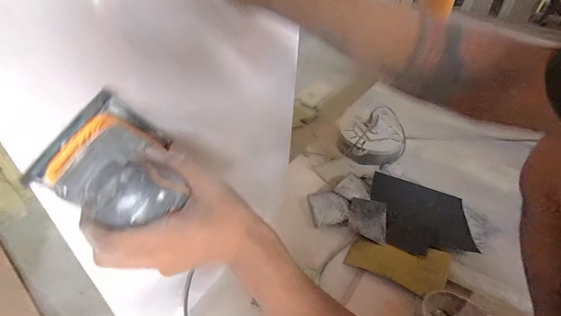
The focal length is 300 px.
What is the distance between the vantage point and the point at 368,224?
77.4 centimetres

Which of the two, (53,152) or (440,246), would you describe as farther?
(440,246)

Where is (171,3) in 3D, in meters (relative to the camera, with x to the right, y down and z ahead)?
(-0.114, -0.164, 0.325)

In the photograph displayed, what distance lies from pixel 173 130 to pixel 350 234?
1.723 ft

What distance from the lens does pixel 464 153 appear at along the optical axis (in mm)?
1028

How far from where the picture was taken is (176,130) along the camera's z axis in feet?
1.302

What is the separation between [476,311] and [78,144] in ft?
2.296

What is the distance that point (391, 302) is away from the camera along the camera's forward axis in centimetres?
62.1

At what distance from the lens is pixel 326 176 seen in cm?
94.6

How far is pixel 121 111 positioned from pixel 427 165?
3.311ft

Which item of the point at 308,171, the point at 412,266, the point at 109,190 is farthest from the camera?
the point at 308,171

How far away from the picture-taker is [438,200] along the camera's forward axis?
84.8cm

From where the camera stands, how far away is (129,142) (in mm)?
285

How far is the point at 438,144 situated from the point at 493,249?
43.3 centimetres

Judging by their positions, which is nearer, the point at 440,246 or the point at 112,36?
the point at 112,36

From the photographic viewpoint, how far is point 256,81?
0.534 meters

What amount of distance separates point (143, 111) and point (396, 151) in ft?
2.692

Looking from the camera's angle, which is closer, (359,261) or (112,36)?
(112,36)

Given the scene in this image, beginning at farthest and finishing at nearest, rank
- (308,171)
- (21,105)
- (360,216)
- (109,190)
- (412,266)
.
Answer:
1. (308,171)
2. (360,216)
3. (412,266)
4. (21,105)
5. (109,190)

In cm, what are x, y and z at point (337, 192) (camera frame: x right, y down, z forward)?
(16.5, 9.8, 84.5)

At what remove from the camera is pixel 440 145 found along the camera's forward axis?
1051 mm

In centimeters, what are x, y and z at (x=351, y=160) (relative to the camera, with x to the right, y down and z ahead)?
(24.2, 0.9, 99.4)

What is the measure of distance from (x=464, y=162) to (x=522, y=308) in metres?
0.513
